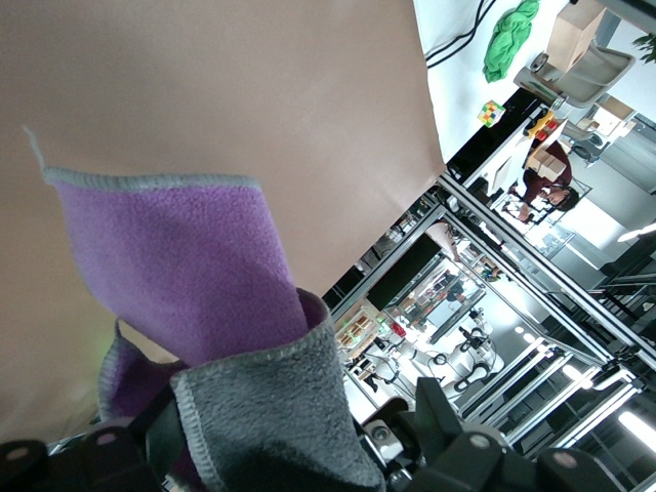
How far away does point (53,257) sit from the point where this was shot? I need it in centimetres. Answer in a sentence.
The camera is separated from point (53,257) by 52.4 cm.

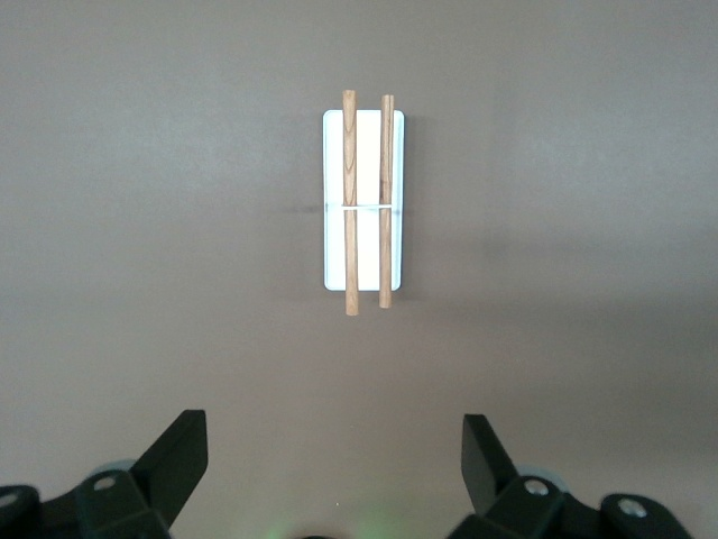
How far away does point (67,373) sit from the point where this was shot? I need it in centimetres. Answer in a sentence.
The camera is separated from point (67,373) by 64.0 cm.

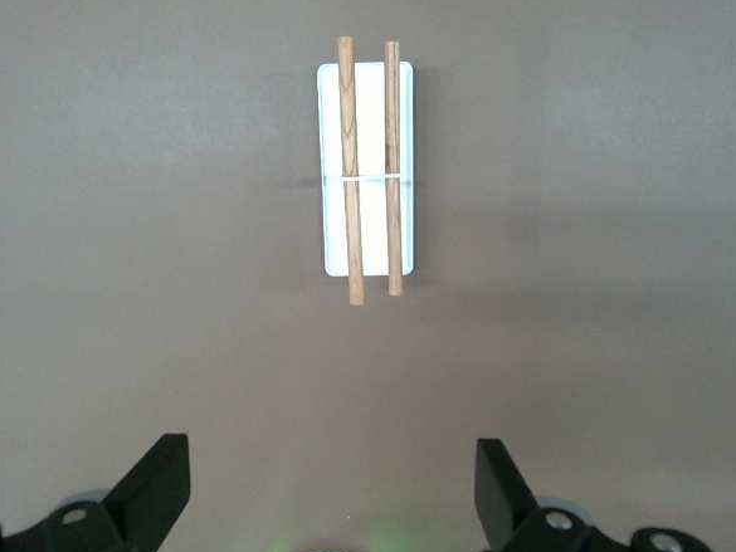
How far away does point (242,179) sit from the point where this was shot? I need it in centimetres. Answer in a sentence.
The camera is separated from point (242,179) by 57.5 cm.

